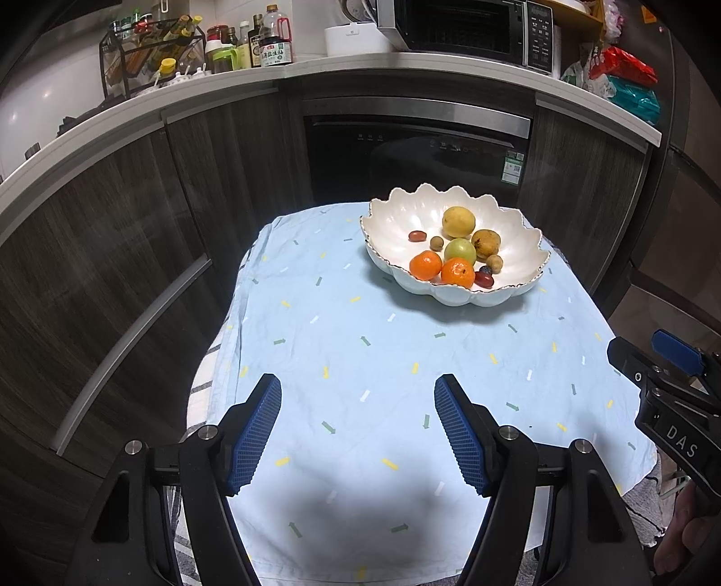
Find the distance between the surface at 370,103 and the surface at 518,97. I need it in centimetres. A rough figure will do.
Approx. 35 centimetres
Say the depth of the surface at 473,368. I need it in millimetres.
Approx. 286 millimetres
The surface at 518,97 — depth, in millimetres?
Approx. 387 millimetres
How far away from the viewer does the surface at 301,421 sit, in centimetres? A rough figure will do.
Approx. 25 centimetres
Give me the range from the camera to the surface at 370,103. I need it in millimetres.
Approx. 540 millimetres
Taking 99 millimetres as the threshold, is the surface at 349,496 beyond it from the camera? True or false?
True
